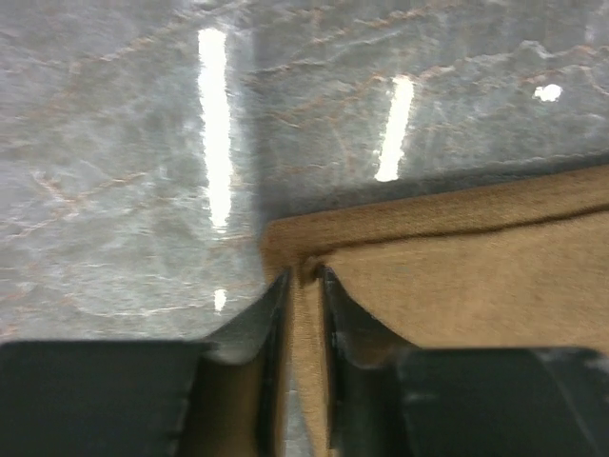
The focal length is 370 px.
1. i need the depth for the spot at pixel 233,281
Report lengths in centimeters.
18.1 cm
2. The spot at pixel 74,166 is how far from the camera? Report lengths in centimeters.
14.6 cm
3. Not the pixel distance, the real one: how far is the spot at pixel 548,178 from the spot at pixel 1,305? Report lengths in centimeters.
25.8 cm
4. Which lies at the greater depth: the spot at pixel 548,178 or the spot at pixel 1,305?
the spot at pixel 1,305
